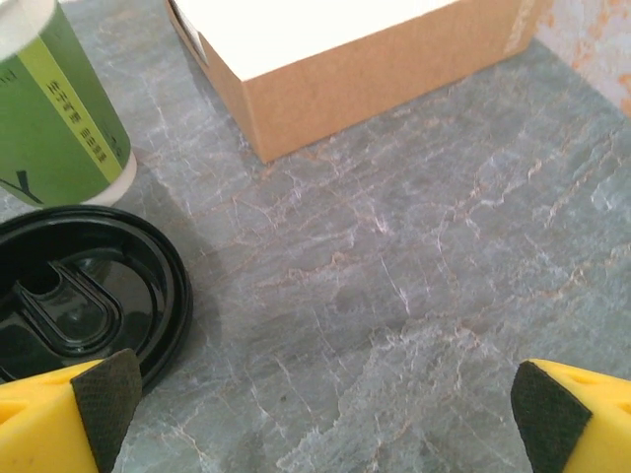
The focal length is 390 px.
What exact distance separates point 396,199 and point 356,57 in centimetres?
7.8

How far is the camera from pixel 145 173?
0.231 m

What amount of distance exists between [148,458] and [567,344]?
178 millimetres

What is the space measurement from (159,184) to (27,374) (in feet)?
0.373

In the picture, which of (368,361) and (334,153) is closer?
(368,361)

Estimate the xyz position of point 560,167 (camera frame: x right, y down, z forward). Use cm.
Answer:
(13.4, -3.7, 21.3)

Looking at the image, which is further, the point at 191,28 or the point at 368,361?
the point at 191,28

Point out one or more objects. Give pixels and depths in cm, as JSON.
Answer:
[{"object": "cardboard box", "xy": [375, 49], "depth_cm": 20.3}]

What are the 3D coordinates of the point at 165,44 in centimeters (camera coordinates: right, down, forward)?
(-12.4, -15.1, 30.6)

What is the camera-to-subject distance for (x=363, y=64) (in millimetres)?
207

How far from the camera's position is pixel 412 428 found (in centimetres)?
14.9

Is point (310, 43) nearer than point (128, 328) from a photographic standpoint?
No

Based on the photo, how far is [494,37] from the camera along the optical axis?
242 mm

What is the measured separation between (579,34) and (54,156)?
0.376 meters

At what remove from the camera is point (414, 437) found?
0.148 meters

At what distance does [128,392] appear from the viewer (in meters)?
0.091

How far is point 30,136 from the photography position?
0.162 m

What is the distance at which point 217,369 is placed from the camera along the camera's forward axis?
166mm
